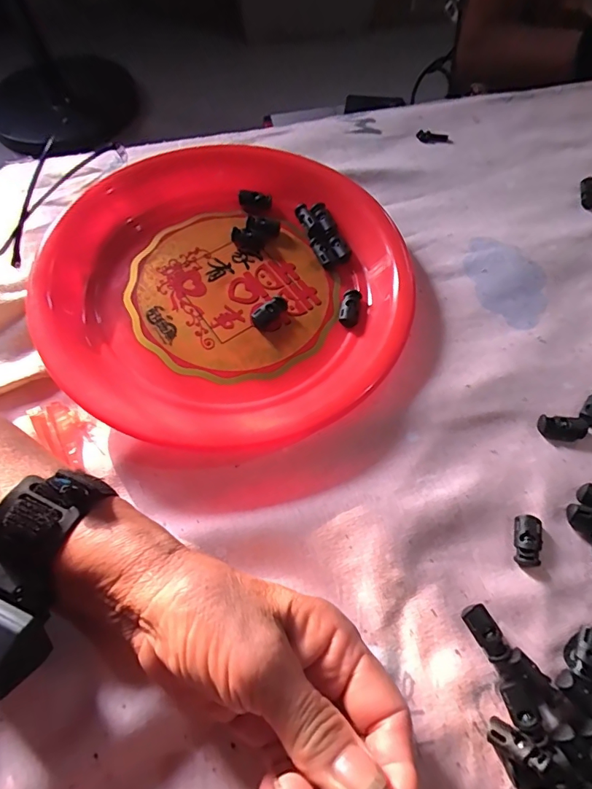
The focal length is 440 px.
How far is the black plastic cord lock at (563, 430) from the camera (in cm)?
28.4
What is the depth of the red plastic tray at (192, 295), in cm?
31.9
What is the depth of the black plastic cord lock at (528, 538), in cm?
25.4
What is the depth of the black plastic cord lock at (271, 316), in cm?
31.4
